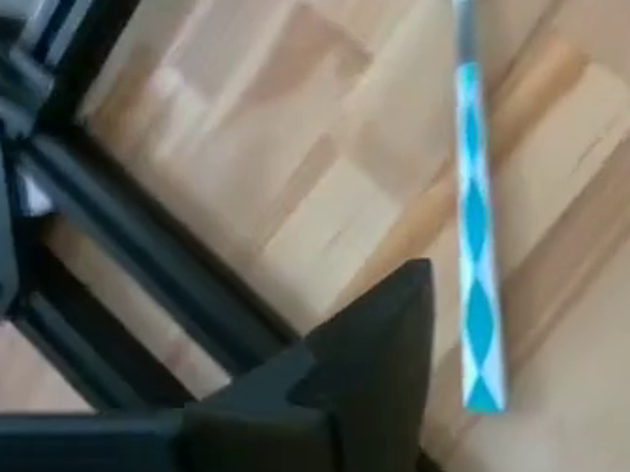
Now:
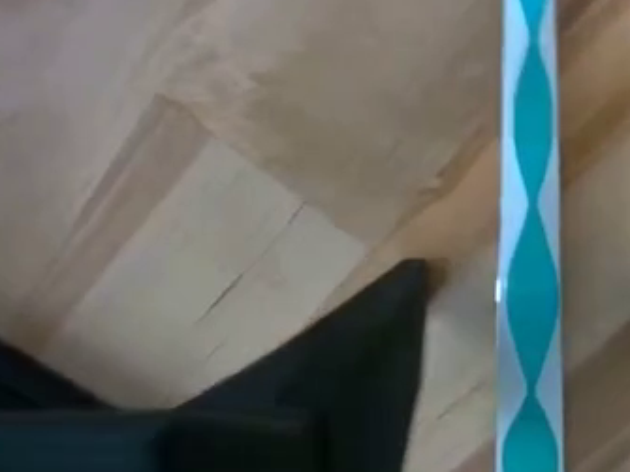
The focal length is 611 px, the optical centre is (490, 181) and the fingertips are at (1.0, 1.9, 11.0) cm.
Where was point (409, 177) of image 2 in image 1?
[422, 172]
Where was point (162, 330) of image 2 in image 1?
[304, 257]
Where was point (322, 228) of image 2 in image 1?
[384, 199]
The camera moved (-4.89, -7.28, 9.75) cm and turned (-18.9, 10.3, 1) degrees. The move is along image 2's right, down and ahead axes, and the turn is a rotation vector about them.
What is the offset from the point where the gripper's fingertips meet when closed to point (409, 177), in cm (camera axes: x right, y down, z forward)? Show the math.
Match in image 1: (422, 172)
Lens distortion: small
Without the rotation = (422, 172) rotated by (18.9, -10.3, -1) degrees = (296, -41)
Disparity in y = -41 - 177 = -218 px
Pixels from centre = -41 - 181 = -222 px
Depth = (focal length · move down - pixels from centre · move ahead) / disparity = (611 · (-7.28) - (-222) · 9.75) / (-218) = (-4448.08 - (-2164.5)) / (-218) = -2283.58 / (-218) = 10.5 cm
Right of the camera = (x - centre x) · depth / focal length = (409 - 490) · 10.5 / 611 = -1.4 cm
Down from the camera = (y - centre y) · depth / focal length = (177 - 181) · 10.5 / 611 = -0.1 cm
From the fingertips = (right, down, depth) - fingertips = (-1.4, -0.1, 10.5) - (1.0, 1.9, 11.0) = (-2.4, -2.0, -0.5) cm
Between the fingers? no
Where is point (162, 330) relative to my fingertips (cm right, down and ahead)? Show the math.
Match in image 1: (304, 257)
Lens distortion: small
Without the rotation = (304, 257) rotated by (18.9, -10.3, -1) degrees = (171, 55)
Disparity in y = 55 - 330 = -275 px
Pixels from centre = 55 - 181 = -126 px
Depth = (focal length · move down - pixels from centre · move ahead) / disparity = (611 · (-7.28) - (-126) · 9.75) / (-275) = (-4448.08 - (-1228.5)) / (-275) = -3219.58 / (-275) = 11.7 cm
Right of the camera = (x - centre x) · depth / focal length = (162 - 490) · 11.7 / 611 = -6.3 cm
Down from the camera = (y - centre y) · depth / focal length = (330 - 181) · 11.7 / 611 = 2.9 cm
From the fingertips = (right, down, depth) - fingertips = (-6.3, 2.9, 11.7) - (1.0, 1.9, 11.0) = (-7.3, 1.0, 0.7) cm
Between the fingers? no
